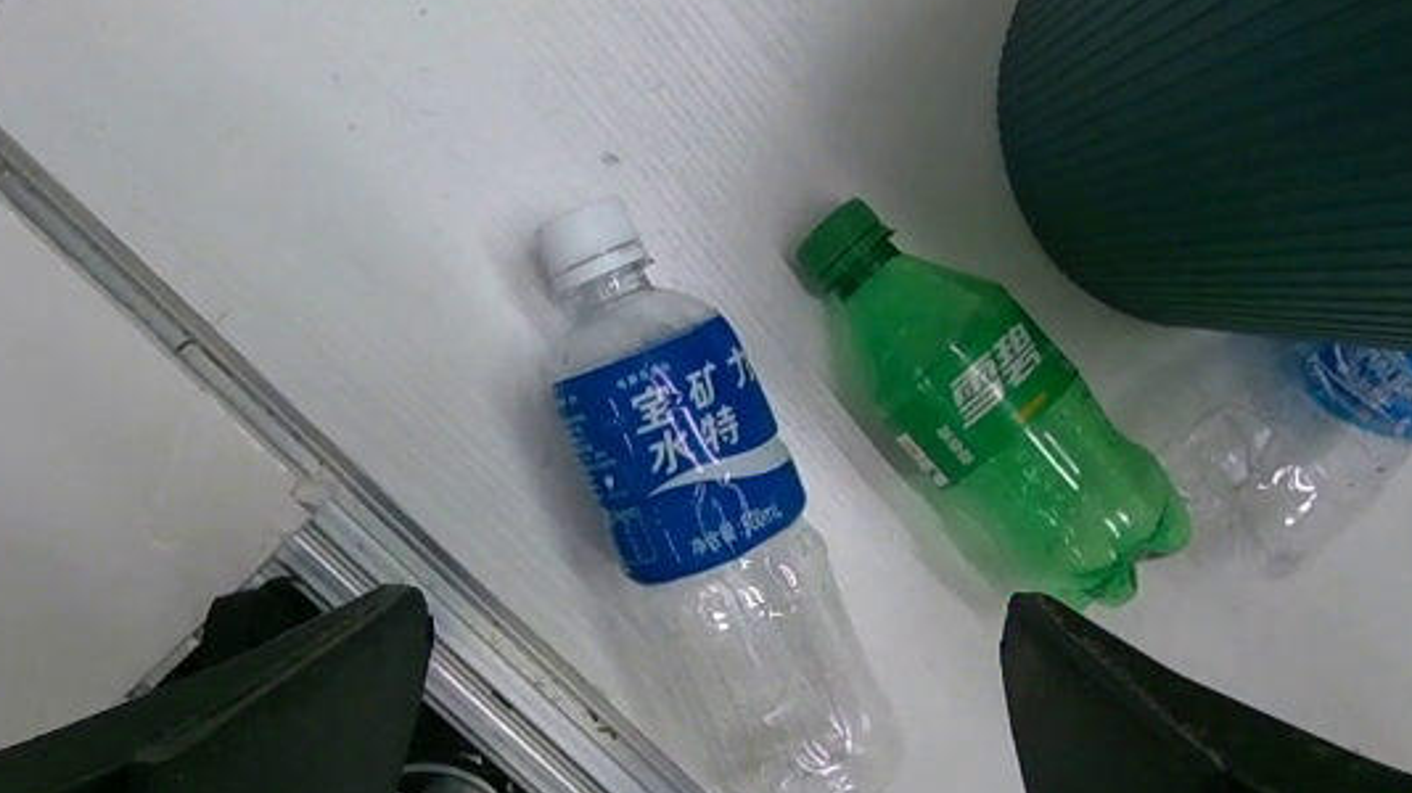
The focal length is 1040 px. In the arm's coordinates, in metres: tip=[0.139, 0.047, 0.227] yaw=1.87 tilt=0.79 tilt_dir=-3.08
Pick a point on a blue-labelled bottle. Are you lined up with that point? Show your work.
Blue-labelled bottle: pixel (688, 461)
Spot straight below the gripper: (601, 485)
Gap right in the picture ≈ 0.025 m
Gap up in the picture ≈ 0.008 m
Picture right, in the arm's axes = (cos(yaw), sin(yaw)) = (cos(1.87), sin(1.87)) = (-0.295, 0.956)
Picture up, in the arm's axes = (-sin(yaw), cos(yaw)) = (-0.956, -0.295)
Move = gap right × picture right + gap up × picture up = 0.025 × (-0.295, 0.956) + 0.008 × (-0.956, -0.295) = (-0.015, 0.022) m
Goal = tip + move = (0.139, 0.047) + (-0.015, 0.022) = (0.124, 0.069) m
Distance to move = √((-0.015)² + 0.022²) = 0.027 m
Lined up (within 0.02 m)? 0.027 ≥ 0.02, so no
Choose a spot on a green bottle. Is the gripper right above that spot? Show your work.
Green bottle: pixel (1045, 492)
Spot straight below the gripper: (601, 485)
Gap right in the picture ≈ 0.142 m
Gap up in the picture ≈ -0.005 m
Picture right, in the arm's axes = (cos(yaw), sin(yaw)) = (cos(1.87), sin(1.87)) = (-0.295, 0.956)
Picture up, in the arm's axes = (-sin(yaw), cos(yaw)) = (-0.956, -0.295)
Move = gap right × picture right + gap up × picture up = 0.142 × (-0.295, 0.956) + (-0.005) × (-0.956, -0.295) = (-0.037, 0.137) m
Goal = tip + move = (0.139, 0.047) + (-0.037, 0.137) = (0.102, 0.184) m
Distance to move = √((-0.037)² + 0.137²) = 0.142 m
Lined up (within 0.02 m)? 0.142 ≥ 0.02, so no
